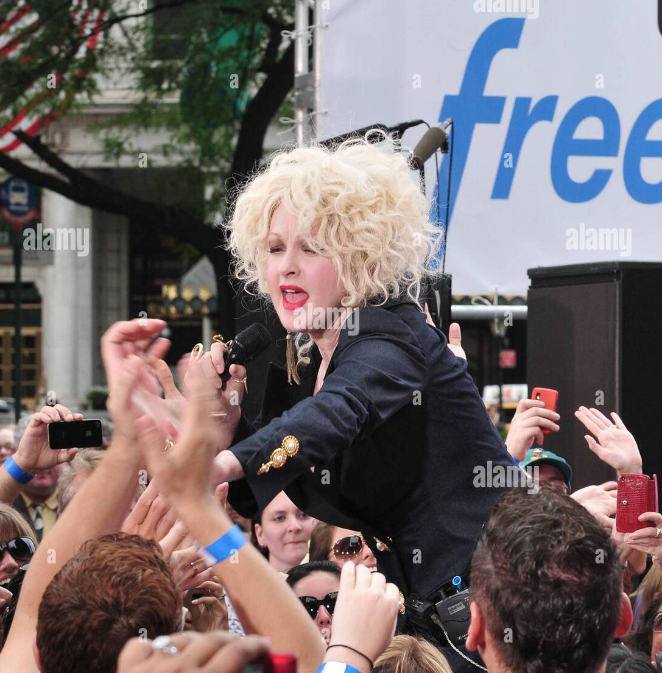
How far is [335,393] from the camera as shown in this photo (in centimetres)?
234

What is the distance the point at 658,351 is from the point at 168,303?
87.6 ft

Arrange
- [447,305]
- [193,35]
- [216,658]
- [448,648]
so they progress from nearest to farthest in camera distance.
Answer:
[216,658] < [448,648] < [447,305] < [193,35]

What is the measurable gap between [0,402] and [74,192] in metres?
11.4

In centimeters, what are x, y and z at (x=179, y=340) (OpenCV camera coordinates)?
(-411, 12, 3136)

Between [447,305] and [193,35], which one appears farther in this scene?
[193,35]

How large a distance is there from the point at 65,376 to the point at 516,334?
11771mm

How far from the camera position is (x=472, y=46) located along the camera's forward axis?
19.9 feet

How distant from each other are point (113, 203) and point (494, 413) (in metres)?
8.07

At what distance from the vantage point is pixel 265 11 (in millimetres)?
10927

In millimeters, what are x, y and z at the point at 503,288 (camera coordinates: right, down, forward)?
(917, -252, 6128)

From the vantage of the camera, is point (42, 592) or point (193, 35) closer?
point (42, 592)

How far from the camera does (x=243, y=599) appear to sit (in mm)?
1828

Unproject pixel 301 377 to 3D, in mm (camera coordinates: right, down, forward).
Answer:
(-77, 108, 3044)

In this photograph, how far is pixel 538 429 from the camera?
133 inches

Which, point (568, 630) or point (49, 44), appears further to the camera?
point (49, 44)

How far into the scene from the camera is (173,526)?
111 inches

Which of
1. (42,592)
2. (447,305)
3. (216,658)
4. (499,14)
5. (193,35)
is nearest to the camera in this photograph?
(216,658)

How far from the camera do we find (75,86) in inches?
479

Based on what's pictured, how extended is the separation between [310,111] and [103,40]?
6992mm

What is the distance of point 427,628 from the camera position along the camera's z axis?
2.68 meters

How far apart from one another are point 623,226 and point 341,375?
13.7 ft

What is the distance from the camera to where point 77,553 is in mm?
2041
